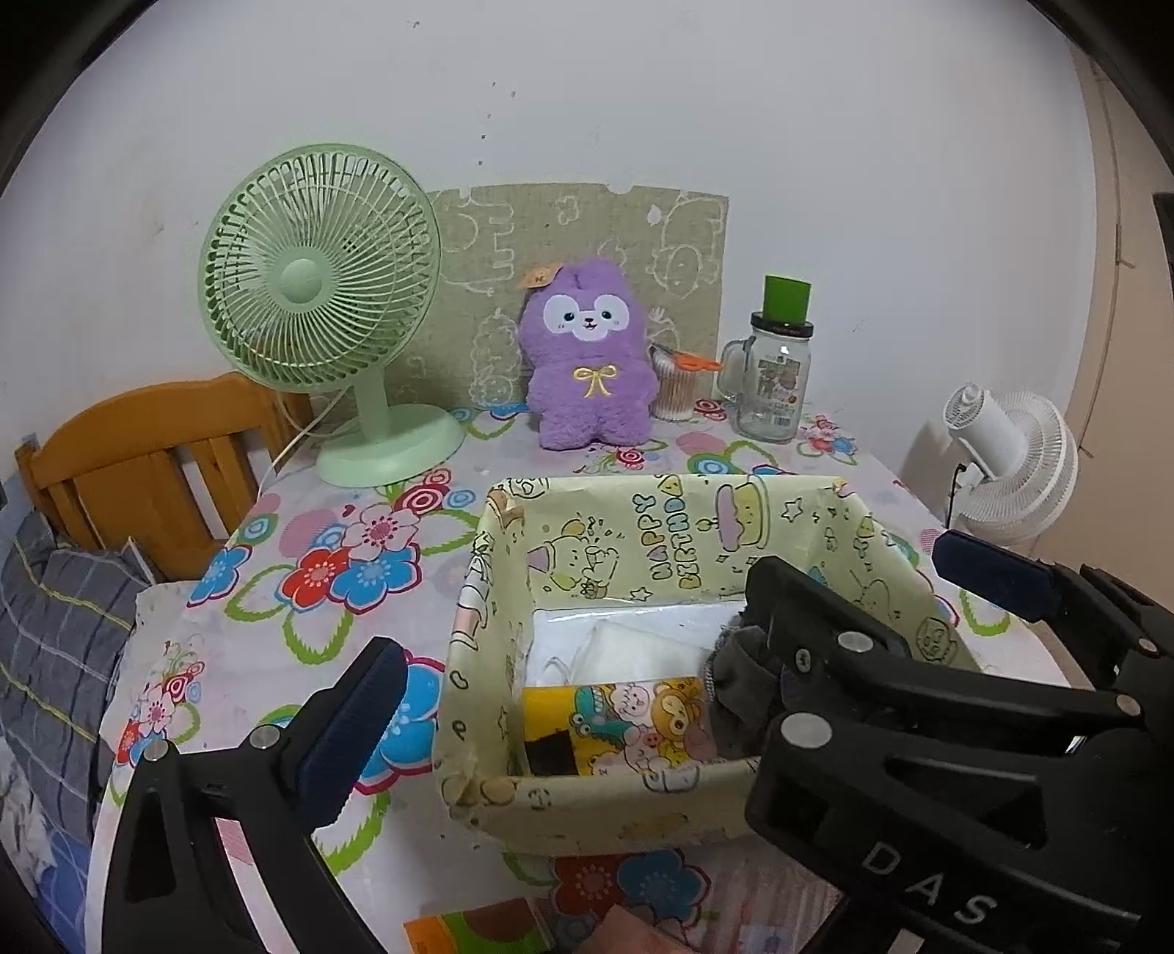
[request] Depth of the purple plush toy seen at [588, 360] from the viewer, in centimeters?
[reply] About 43.3 centimeters
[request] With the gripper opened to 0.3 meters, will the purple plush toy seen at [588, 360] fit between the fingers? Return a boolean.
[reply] True
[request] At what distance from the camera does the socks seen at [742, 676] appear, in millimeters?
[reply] About 168 millimeters
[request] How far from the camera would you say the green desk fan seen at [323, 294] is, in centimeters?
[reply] About 26.6 centimeters
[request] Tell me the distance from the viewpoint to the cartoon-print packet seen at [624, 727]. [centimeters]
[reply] About 16.1 centimeters
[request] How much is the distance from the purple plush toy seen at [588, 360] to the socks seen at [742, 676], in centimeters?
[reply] About 34.9 centimeters
